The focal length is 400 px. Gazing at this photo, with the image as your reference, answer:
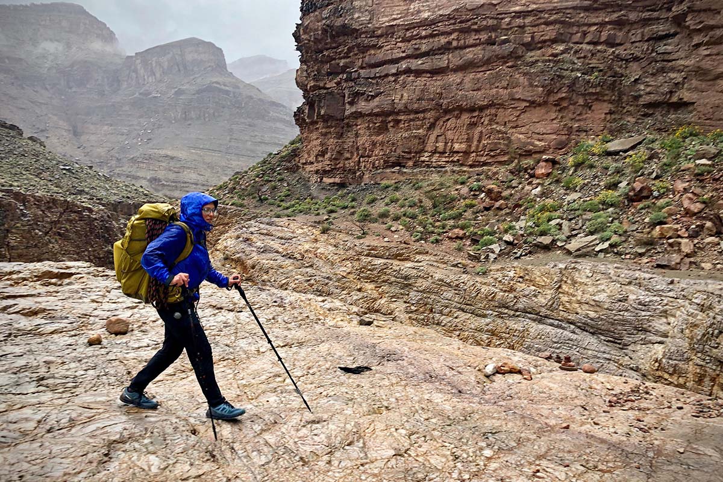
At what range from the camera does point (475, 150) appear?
16016mm

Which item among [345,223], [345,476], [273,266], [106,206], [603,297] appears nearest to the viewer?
[345,476]

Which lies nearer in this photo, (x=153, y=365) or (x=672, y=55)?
(x=153, y=365)

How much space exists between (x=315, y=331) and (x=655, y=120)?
1372 cm

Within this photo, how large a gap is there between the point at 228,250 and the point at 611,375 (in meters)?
11.5

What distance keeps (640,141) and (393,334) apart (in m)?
10.4

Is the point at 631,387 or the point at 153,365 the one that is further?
the point at 631,387

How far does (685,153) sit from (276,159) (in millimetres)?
19420

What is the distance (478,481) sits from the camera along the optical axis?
331 centimetres

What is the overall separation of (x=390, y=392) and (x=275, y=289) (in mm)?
6618

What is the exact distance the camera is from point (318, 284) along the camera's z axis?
37.5 feet

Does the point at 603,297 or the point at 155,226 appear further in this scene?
the point at 603,297

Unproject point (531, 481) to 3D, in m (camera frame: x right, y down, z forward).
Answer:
(1.39, 1.97, 3.30)

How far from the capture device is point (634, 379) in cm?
669

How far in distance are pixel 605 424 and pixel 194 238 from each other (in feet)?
16.6

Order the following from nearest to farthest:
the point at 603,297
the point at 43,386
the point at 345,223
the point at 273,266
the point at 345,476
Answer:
the point at 345,476, the point at 43,386, the point at 603,297, the point at 273,266, the point at 345,223

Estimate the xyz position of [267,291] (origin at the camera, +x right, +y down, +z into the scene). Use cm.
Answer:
(-249, 134, 1073)

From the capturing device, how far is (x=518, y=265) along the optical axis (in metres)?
10.0

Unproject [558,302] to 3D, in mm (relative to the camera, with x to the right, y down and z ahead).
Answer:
(4292, 1347, 8805)

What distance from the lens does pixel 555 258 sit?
9938 mm

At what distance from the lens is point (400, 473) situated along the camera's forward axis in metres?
3.35

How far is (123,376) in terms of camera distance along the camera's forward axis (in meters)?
5.04

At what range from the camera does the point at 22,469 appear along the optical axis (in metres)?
2.58
